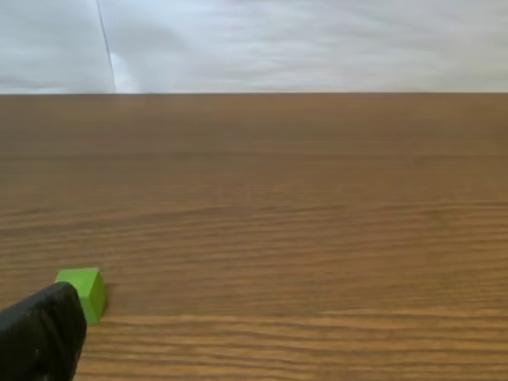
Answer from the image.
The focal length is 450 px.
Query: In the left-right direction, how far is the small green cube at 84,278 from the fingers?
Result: Approximately 14.8 centimetres to the left.
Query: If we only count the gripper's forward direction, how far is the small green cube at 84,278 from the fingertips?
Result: Close to 15.5 centimetres.
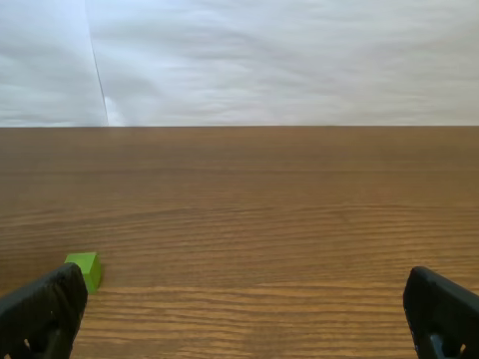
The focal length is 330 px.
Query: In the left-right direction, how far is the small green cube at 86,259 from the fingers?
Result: Approximately 14.9 centimetres to the left.
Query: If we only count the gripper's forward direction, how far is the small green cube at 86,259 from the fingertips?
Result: Close to 15.6 centimetres.
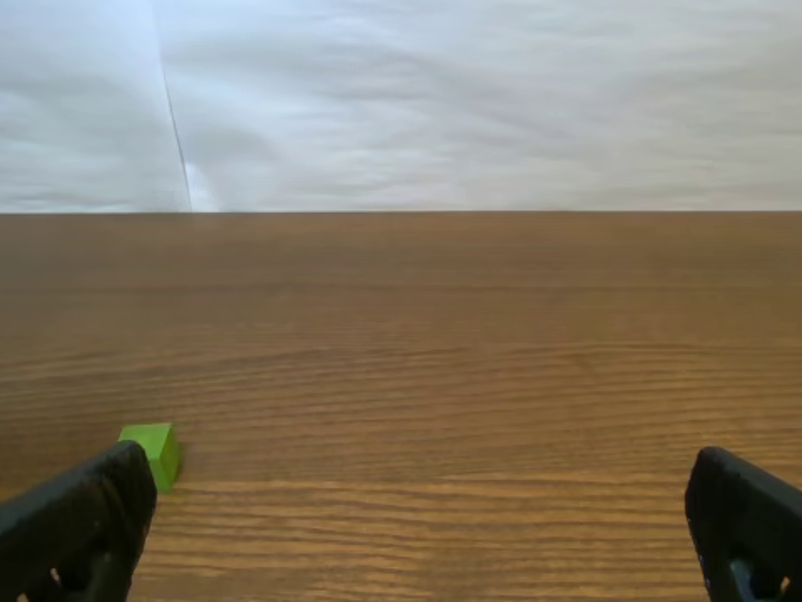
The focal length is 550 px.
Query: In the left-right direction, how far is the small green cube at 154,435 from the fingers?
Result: Approximately 14.8 centimetres to the left.
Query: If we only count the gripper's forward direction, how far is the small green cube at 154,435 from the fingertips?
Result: Close to 15.6 centimetres.
